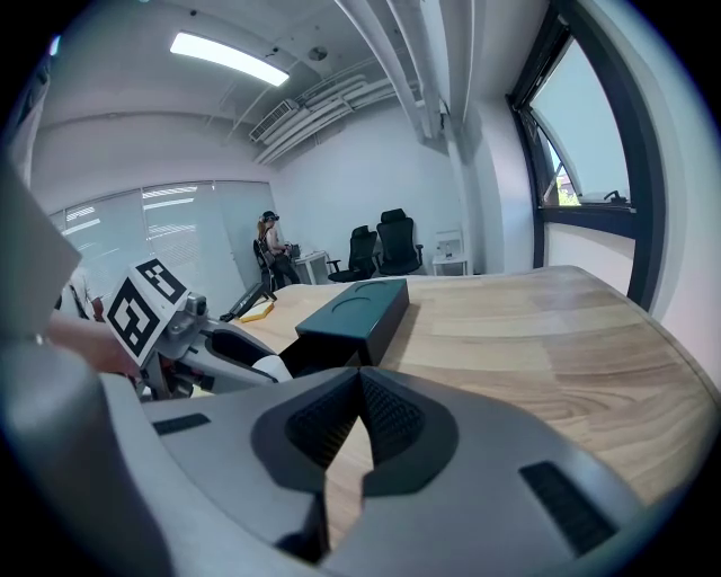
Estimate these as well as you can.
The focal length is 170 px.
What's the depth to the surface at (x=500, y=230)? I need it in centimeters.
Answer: about 106.5 cm
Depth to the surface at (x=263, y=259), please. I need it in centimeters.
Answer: about 247.3 cm
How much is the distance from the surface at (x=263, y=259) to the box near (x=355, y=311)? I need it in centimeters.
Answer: about 269.2 cm
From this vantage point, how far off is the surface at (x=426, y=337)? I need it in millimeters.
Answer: about 294 mm
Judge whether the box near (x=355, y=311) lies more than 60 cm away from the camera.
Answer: no
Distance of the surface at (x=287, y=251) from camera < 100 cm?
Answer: no
